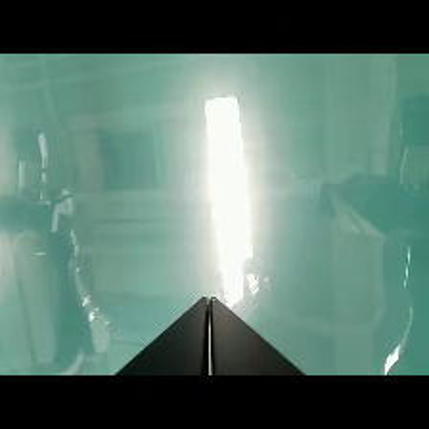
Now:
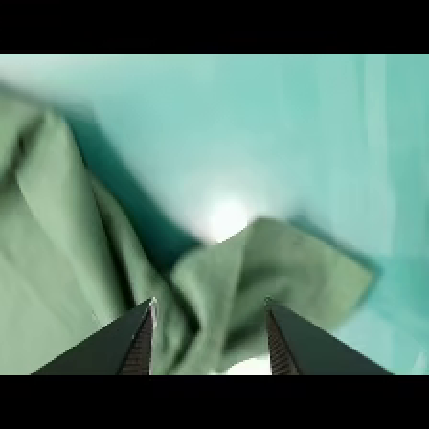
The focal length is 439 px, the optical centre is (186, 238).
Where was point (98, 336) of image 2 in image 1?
on the gripper
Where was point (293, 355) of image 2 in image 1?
on the gripper
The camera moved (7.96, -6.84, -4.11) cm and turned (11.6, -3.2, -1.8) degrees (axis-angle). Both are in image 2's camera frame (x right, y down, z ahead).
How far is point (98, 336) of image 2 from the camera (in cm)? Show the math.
Match in image 1: it moves with the camera, so can't triangulate
Depth ≈ 13.0 cm
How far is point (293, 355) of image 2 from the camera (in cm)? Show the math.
Match in image 1: it moves with the camera, so can't triangulate
Depth ≈ 12.4 cm
